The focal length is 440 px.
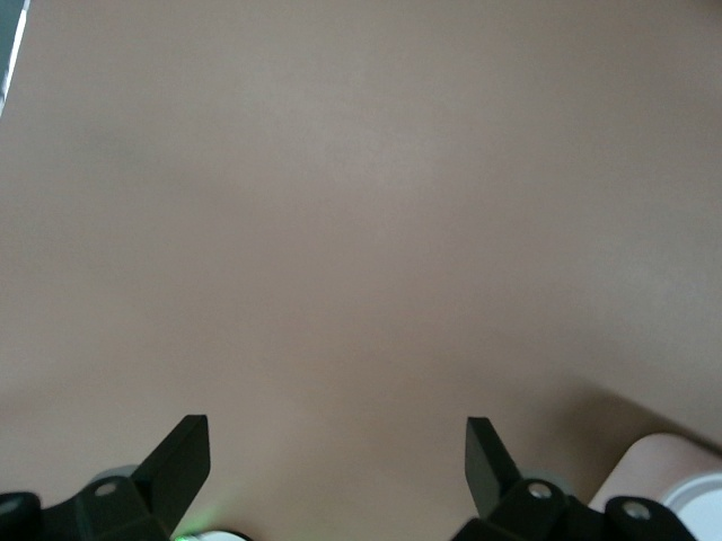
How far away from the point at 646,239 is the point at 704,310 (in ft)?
0.356

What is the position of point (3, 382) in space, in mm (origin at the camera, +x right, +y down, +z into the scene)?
(-609, 182, 733)

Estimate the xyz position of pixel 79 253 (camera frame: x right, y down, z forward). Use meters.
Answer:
(-0.443, -0.035, 0.673)

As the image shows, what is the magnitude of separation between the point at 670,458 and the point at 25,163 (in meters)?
0.957

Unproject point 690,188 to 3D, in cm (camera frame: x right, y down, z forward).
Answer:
(37.9, -10.1, 50.3)

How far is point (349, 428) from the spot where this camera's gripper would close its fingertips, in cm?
48.5

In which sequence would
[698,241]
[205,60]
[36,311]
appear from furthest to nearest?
1. [36,311]
2. [205,60]
3. [698,241]

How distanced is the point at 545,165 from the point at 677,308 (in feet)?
0.769

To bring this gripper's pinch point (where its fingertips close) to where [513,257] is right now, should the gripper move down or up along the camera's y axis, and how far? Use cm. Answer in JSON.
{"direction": "up", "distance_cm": 8.5}

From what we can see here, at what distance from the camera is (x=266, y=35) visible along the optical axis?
1.891ft

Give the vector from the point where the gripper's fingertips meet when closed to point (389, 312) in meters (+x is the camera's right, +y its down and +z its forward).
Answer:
(0.044, -0.012, 0.426)

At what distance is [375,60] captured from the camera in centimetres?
55.3

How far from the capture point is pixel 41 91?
2.136 feet

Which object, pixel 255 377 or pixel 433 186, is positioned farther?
pixel 255 377

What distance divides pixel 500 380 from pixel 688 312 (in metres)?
0.236

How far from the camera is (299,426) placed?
63.7cm

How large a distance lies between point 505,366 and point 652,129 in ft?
1.092

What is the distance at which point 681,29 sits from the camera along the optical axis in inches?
19.09

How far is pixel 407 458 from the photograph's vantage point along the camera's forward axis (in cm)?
61.1

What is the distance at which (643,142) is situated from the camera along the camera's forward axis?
1.662 ft

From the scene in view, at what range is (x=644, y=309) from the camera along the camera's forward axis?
1.735 ft

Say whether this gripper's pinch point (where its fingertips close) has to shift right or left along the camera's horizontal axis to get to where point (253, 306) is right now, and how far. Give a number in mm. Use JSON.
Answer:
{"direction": "left", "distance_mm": 149}

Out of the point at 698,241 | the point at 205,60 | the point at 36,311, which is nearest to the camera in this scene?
the point at 698,241

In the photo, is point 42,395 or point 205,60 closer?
point 205,60

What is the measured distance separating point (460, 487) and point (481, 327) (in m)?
0.229

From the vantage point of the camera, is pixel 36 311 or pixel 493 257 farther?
pixel 36 311

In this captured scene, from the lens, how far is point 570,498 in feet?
0.345
